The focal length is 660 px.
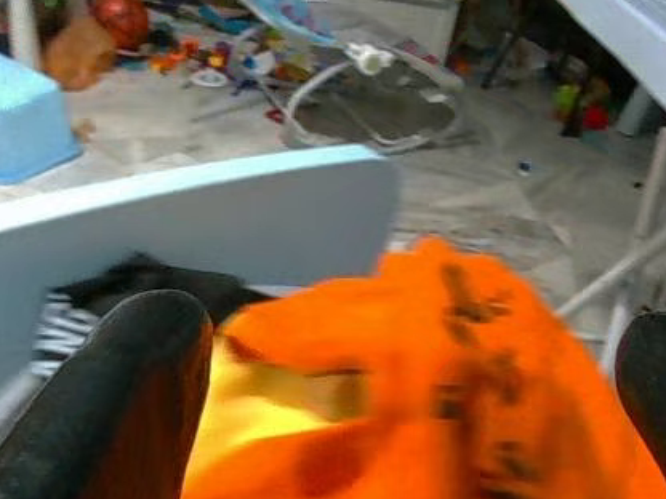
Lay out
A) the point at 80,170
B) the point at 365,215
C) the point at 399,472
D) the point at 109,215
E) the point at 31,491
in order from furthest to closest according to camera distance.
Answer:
the point at 80,170
the point at 365,215
the point at 109,215
the point at 399,472
the point at 31,491

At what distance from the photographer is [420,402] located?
212 millimetres

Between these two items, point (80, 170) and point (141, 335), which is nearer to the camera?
point (141, 335)

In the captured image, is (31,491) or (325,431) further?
(325,431)

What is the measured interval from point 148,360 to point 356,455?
0.161m

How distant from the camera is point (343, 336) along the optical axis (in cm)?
26.1

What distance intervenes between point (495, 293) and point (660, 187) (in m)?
0.683

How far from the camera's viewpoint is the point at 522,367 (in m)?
0.251

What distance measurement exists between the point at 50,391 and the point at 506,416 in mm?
187

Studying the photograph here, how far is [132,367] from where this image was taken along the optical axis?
76 mm

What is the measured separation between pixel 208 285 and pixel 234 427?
0.162 metres

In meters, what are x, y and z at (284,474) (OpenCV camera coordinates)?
(-0.017, 0.079, 0.226)

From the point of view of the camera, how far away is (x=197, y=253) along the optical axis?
1.458 feet

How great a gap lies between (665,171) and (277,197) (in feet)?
2.089

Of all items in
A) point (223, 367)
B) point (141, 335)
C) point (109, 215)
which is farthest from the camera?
point (109, 215)

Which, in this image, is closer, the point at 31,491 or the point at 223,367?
the point at 31,491

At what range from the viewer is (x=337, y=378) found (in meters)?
0.284

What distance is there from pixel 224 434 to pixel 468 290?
0.118 metres

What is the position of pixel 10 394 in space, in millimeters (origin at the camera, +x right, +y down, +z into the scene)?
(-168, 76, 350)

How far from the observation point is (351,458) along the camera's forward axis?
226 millimetres

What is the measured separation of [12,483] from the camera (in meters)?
0.058

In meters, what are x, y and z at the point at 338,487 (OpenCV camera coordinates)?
(0.002, 0.083, 0.224)

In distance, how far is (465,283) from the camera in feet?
0.845
